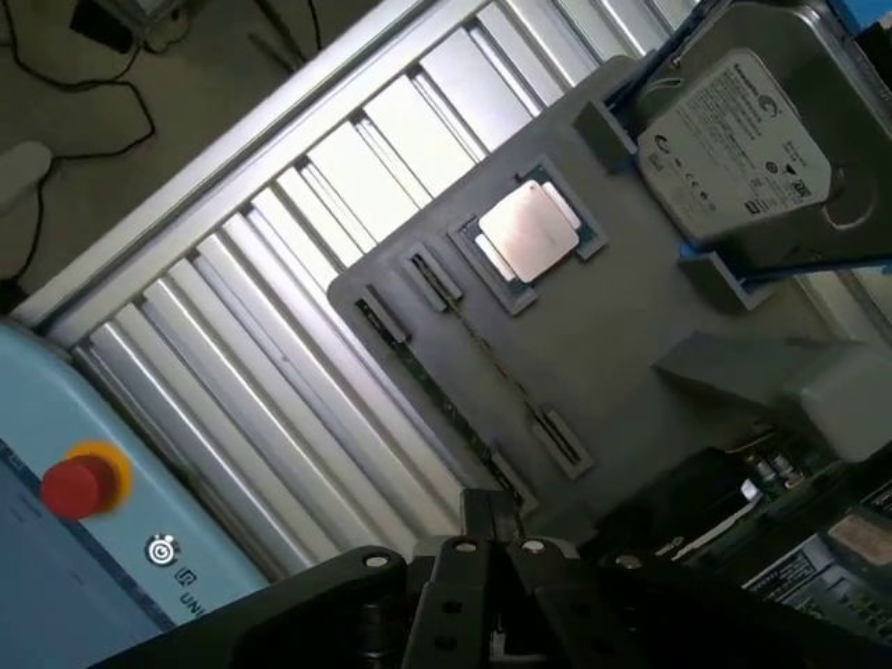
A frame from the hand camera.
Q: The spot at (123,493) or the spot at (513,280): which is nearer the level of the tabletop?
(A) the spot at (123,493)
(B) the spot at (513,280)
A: (B) the spot at (513,280)
